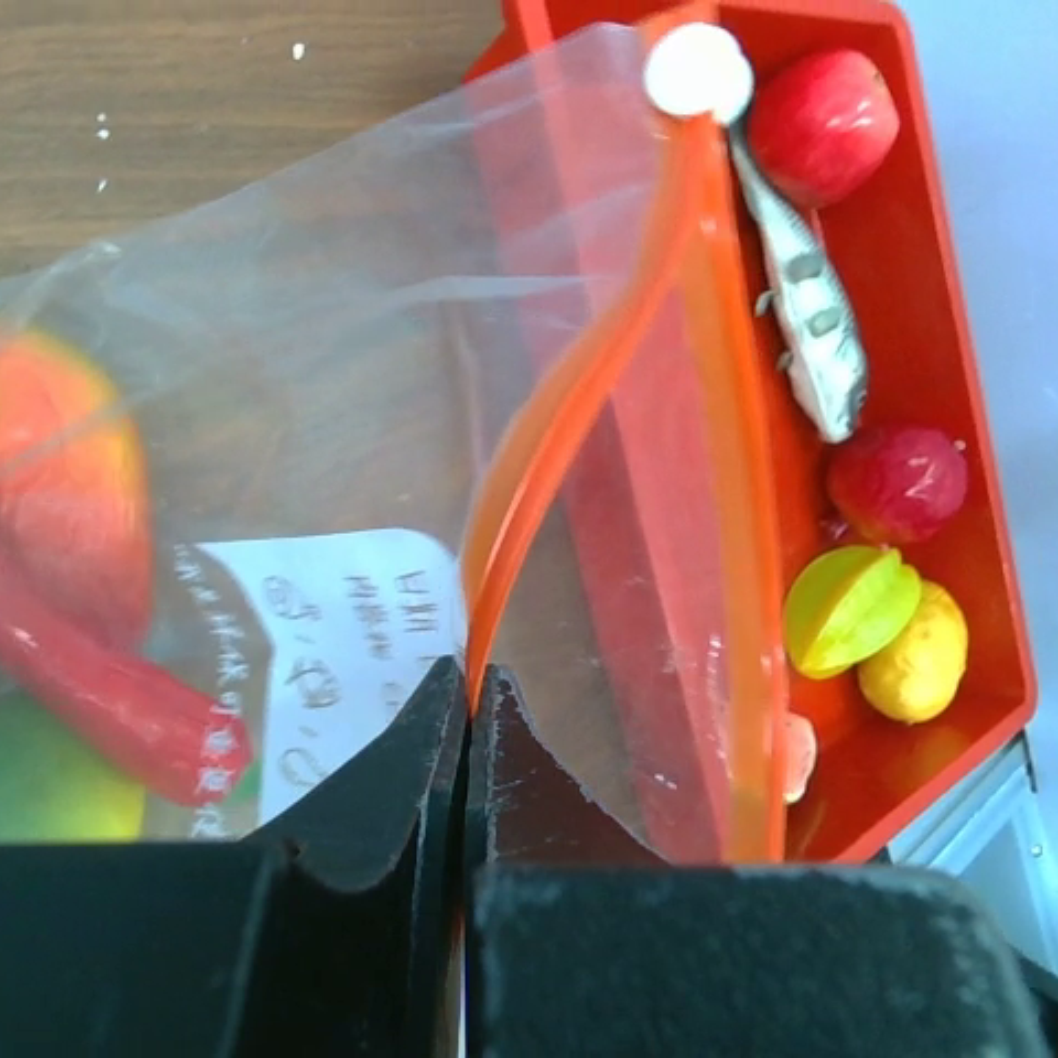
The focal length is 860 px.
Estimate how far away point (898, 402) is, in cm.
54.5
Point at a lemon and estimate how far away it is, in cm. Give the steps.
Location: (913, 677)
Edges: (884, 712), (961, 611)
Apparent size = √((961 - 884)² + (712 - 611)²) = 127 px
Real size ≈ 8.1 cm
Depth = focal length × real size / apparent size = 860 × 8.1 / 127 = 54.9 cm
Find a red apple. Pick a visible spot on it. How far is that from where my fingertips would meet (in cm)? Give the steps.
Where the fingertips would meet: pixel (475, 678), depth ≈ 14.8 cm
Red apple: pixel (825, 122), depth ≈ 46.4 cm
Forward = object depth - fingertip depth = 46.4 - 14.8 = 31.6 cm
Right of the fingertips ≈ 17.3 cm
Down from the fingertips ≈ -25.0 cm
Total distance = √(forward² + right² + down²) = √(31.6² + 17.3² + (-25.0)²) = 43.9 cm
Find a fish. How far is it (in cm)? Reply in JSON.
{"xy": [825, 358], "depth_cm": 49.2}
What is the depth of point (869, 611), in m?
0.48
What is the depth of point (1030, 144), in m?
0.52
